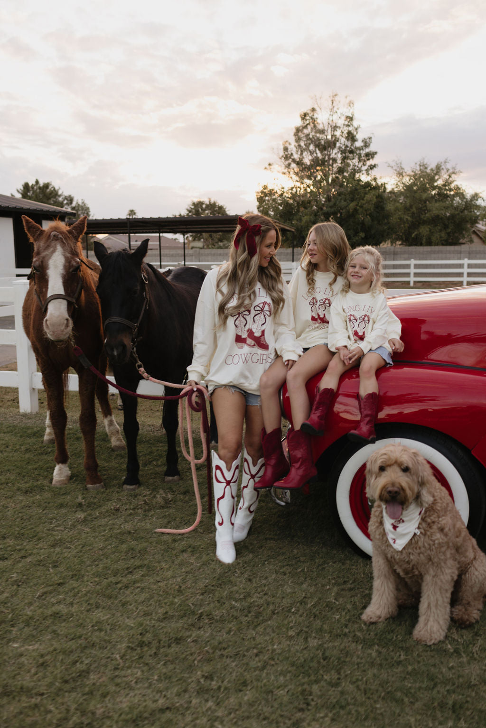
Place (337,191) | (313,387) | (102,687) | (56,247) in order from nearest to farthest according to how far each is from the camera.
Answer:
(102,687), (313,387), (56,247), (337,191)

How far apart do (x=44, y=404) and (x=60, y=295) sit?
12.0ft

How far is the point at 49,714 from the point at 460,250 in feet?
105

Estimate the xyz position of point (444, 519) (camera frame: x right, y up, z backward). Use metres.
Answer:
(0.92, -0.71, -2.32)

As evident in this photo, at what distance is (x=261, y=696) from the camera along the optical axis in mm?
2025

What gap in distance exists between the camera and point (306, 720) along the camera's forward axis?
1.92 m

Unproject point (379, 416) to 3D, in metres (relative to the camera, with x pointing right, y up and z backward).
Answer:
(0.74, -0.28, -2.75)

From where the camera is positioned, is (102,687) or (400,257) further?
(400,257)

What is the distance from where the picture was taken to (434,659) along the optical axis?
2203 millimetres

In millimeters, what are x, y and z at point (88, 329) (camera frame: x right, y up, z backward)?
(-1257, 282, -4145)

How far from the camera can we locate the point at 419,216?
1750 inches

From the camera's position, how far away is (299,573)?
2896 mm

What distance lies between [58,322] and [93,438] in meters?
1.20

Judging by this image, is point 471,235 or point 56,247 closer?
point 56,247

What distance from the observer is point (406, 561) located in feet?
7.71

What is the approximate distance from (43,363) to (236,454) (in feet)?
6.48

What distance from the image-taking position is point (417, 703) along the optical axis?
1987 millimetres

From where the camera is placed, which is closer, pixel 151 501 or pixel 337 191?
pixel 151 501

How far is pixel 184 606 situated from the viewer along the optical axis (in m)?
2.60

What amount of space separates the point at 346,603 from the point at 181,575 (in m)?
0.92

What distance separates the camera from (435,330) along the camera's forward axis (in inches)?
117

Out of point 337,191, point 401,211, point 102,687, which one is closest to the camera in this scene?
point 102,687

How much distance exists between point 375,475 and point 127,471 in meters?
2.44
